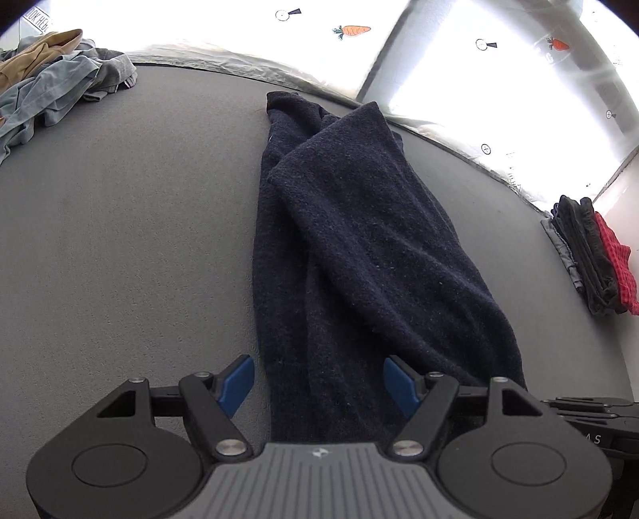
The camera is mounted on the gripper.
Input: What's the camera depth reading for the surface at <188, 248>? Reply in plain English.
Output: The depth of the surface at <188, 248> is 22.5 cm.
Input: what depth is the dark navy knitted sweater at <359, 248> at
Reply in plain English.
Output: The distance from the camera to the dark navy knitted sweater at <359, 248> is 20.9 cm.
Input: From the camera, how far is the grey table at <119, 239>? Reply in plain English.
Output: The grey table at <119, 239> has a depth from the camera of 20.4 cm.
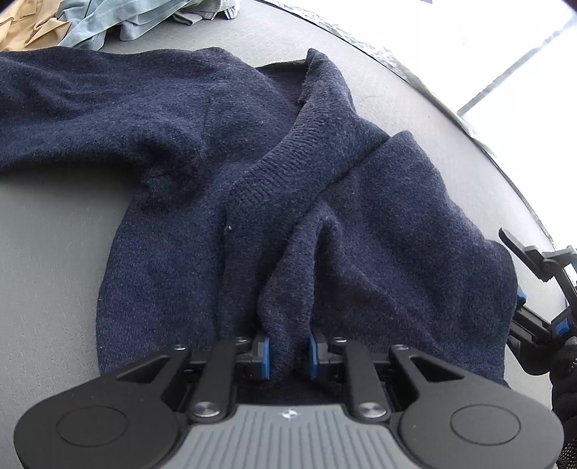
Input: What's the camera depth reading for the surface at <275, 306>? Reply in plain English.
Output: The depth of the surface at <275, 306> is 11.4 cm.
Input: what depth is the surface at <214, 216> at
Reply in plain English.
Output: The distance from the camera to the surface at <214, 216> is 14.4 cm.
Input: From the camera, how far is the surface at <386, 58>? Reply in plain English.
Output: The surface at <386, 58> has a depth from the camera of 44.0 cm.
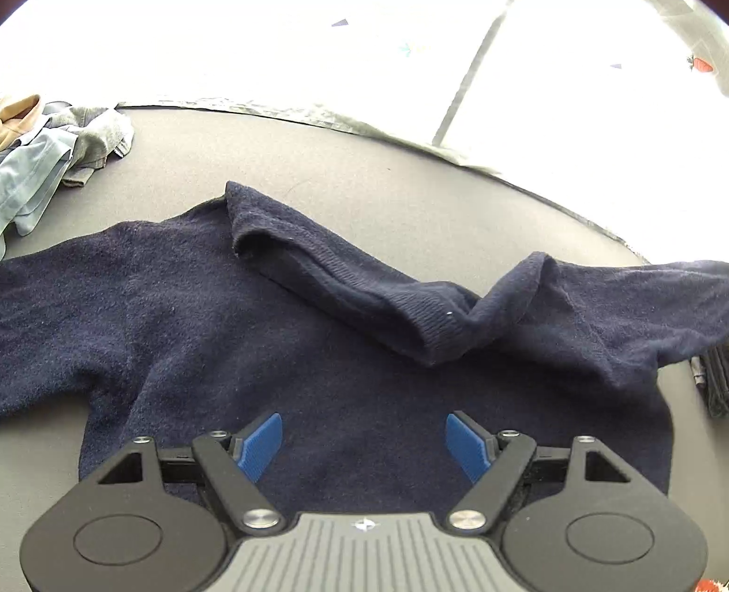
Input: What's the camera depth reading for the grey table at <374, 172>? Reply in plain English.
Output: The depth of the grey table at <374, 172> is 42.7 cm.
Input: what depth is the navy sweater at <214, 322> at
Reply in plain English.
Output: The distance from the camera to the navy sweater at <214, 322> is 22.9 cm.
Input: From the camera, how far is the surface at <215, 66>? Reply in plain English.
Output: The surface at <215, 66> has a depth from the camera of 46.0 cm.
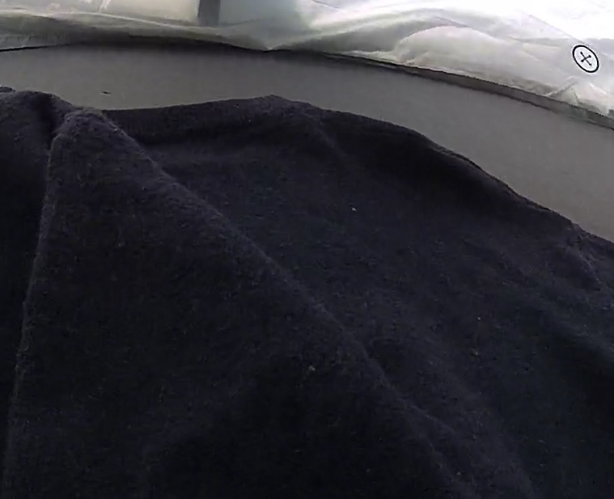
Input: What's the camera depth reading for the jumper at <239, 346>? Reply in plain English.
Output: The depth of the jumper at <239, 346> is 17.4 cm.
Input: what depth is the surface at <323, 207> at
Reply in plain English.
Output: The distance from the camera to the surface at <323, 207> is 30.7 cm.
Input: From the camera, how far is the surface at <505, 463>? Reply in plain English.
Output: The surface at <505, 463> has a depth from the camera of 20.0 cm.
